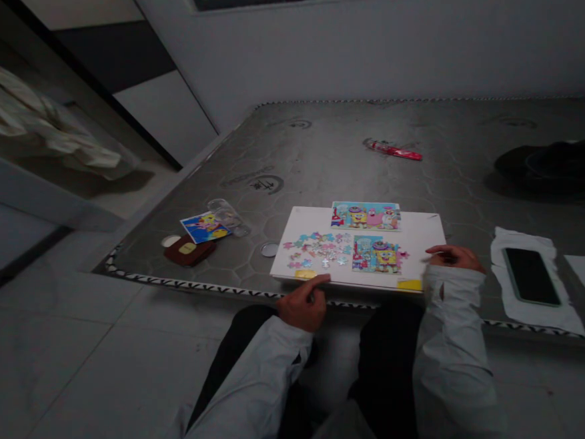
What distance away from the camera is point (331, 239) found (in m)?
0.44

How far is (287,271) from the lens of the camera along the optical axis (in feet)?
1.38

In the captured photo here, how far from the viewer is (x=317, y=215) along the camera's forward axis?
487mm

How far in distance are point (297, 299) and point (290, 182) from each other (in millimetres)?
557

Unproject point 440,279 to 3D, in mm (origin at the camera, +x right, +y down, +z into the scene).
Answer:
(222, 120, 286)

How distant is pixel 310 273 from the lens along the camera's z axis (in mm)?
407

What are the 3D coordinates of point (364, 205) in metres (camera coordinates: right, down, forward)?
(0.176, -0.046, 0.481)

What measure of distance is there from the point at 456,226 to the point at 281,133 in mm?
937

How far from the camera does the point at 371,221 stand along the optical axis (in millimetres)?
449

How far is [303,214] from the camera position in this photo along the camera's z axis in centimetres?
49.4

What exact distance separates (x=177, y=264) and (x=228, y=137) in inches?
34.14

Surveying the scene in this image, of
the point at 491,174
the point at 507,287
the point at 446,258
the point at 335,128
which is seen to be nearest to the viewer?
the point at 446,258

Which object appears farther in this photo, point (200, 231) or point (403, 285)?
point (200, 231)

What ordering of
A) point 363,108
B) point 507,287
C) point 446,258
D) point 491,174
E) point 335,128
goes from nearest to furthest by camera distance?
point 446,258 < point 507,287 < point 491,174 < point 335,128 < point 363,108

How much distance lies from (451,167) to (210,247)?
2.941ft

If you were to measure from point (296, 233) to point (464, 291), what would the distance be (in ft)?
1.06

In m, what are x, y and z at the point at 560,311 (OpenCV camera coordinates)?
(0.564, 0.259, 0.368)

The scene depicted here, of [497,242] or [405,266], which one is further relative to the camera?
[497,242]

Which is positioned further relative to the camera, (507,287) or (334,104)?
(334,104)

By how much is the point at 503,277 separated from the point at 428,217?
26.9 centimetres

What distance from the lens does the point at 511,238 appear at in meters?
0.47

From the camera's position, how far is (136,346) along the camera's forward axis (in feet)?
3.13

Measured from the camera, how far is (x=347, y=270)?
1.295ft
